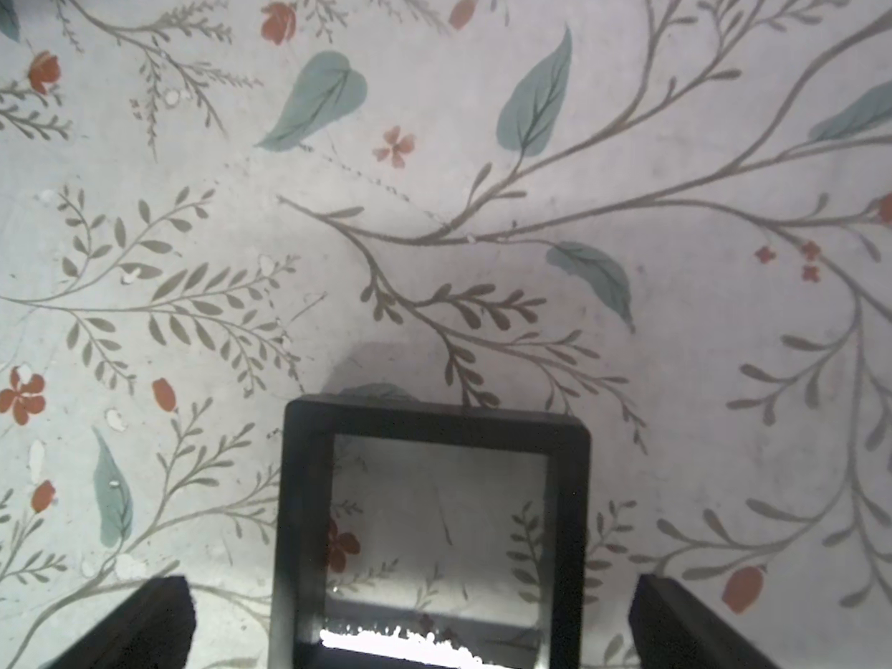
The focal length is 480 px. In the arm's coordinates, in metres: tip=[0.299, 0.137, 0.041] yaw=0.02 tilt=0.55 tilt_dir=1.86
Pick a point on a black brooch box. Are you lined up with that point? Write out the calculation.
Black brooch box: at (430, 567)
Going straight down, the gripper lands at: (434, 545)
Gap right in the image ~ -0.001 m
Gap up in the image ~ -0.006 m
Image right, in the arm's axes = (cos(yaw), sin(yaw)) = (cos(0.02), sin(0.02)) = (1.000, 0.020)
Image up, in the arm's axes = (-sin(yaw), cos(yaw)) = (-0.020, 1.000)
Move = gap right * image right + gap up * image up = -0.001 * (1.000, 0.020) + (-0.006) * (-0.020, 1.000) = (-0.001, -0.006) m
Target = tip + move = (0.299, 0.137) + (-0.001, -0.006) = (0.298, 0.131) m
Length of the move = sqrt((-0.001)**2 + (-0.006)**2) = 0.006 m
Lined up (within 0.02 m)? 0.006 < 0.02, so yes
